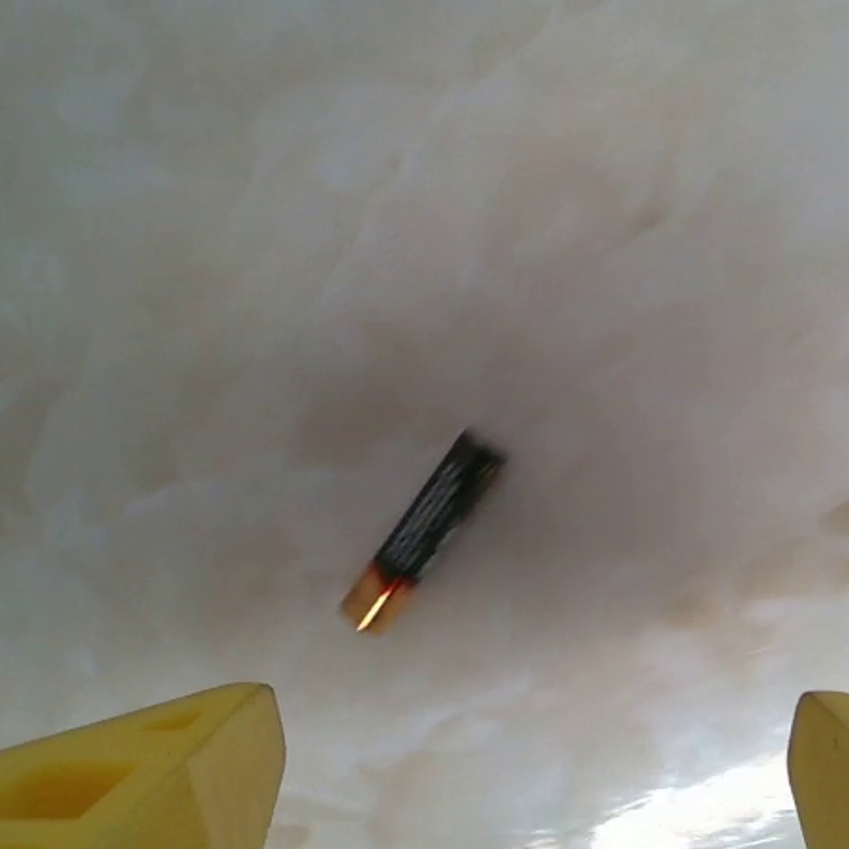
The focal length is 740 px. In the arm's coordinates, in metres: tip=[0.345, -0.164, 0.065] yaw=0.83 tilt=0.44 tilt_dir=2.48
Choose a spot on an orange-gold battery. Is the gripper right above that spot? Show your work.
Orange-gold battery: at (375, 600)
Spot straight below the gripper: (546, 625)
Gap right in the image ≈ -0.032 m
Gap up in the image ≈ 0.006 m
Image right, in the arm's axes = (cos(yaw), sin(yaw)) = (cos(0.83), sin(0.83)) = (0.675, 0.738)
Image up, in the arm's axes = (-sin(yaw), cos(yaw)) = (-0.738, 0.675)
Move = gap right × image right + gap up × image up = -0.032 × (0.675, 0.738) + 0.006 × (-0.738, 0.675) = (-0.026, -0.020) m
Goal = tip + move = (0.345, -0.164) + (-0.026, -0.020) = (0.319, -0.184) m
Distance to move = √((-0.026)² + (-0.020)²) = 0.033 m
Lined up (within 0.02 m)? 0.033 ≥ 0.02, so no
